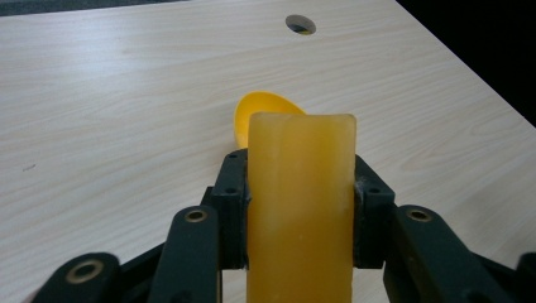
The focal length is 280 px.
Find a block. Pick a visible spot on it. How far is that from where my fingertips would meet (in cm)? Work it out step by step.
Where the fingertips would meet: pixel (291, 169), depth ≈ 11.4 cm
Block: pixel (301, 208), depth ≈ 7.8 cm
Forward = object depth - fingertip depth = 7.8 - 11.4 = -3.6 cm
Right of the fingertips ≈ 0.0 cm
Down from the fingertips ≈ 0.9 cm
Distance = √(forward² + right² + down²) = √((-3.6)² + 0.0² + 0.9²) = 3.7 cm
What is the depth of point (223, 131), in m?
0.283
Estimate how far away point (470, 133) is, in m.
0.373
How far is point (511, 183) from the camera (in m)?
0.342
